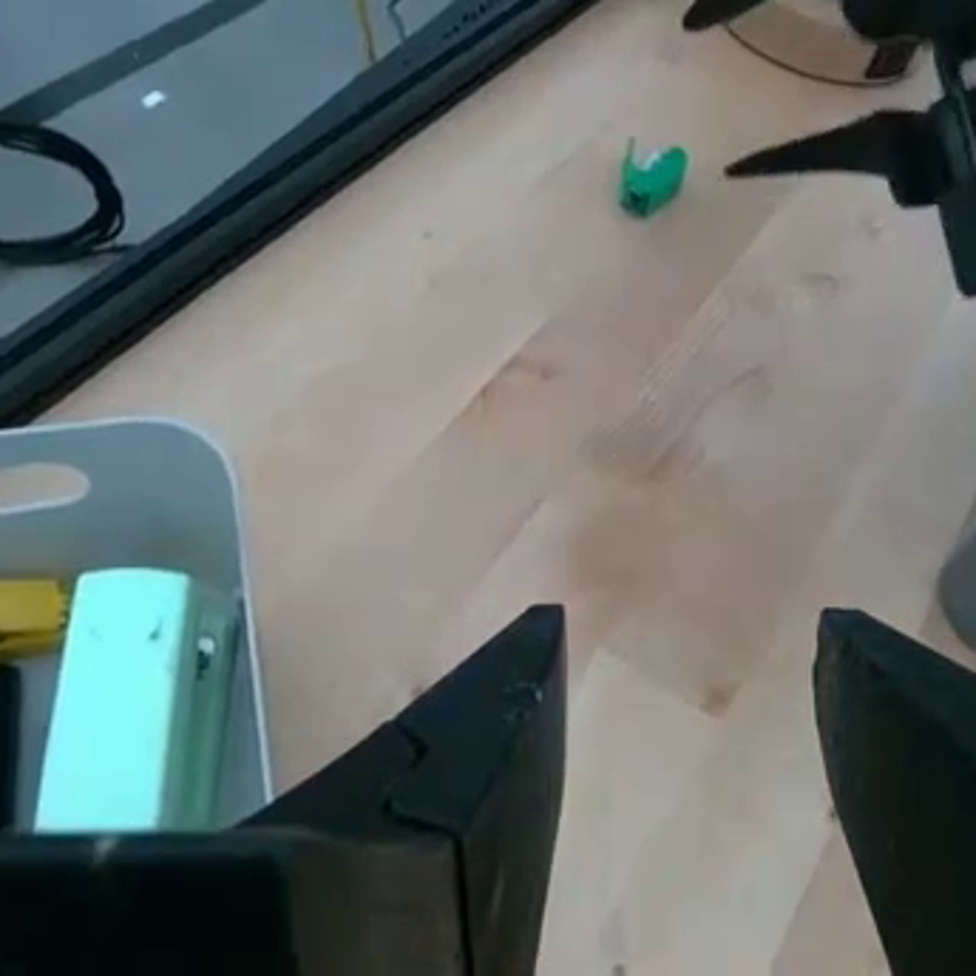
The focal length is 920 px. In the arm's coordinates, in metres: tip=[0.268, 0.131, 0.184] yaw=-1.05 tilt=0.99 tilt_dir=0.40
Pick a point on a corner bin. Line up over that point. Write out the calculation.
Corner bin: at (26, 461)
Where the gripper would land: (516, 928)
Offset right in the image ~ -0.139 m
Offset up in the image ~ 0.090 m
Image right, in the arm's axes = (cos(yaw), sin(yaw)) = (cos(-1.05), sin(-1.05)) = (0.498, -0.867)
Image up, in the arm's axes = (-sin(yaw), cos(yaw)) = (0.867, 0.498)
Move = offset right * image right + offset up * image up = -0.139 * (0.498, -0.867) + 0.090 * (0.867, 0.498) = (0.009, 0.165) m
New position = tip + move = (0.268, 0.131) + (0.009, 0.165) = (0.277, 0.296) m
Distance to move = sqrt(0.009**2 + 0.165**2) = 0.165 m
Lined up before the move (within 0.02 m)? 0.165 >= 0.02, so no
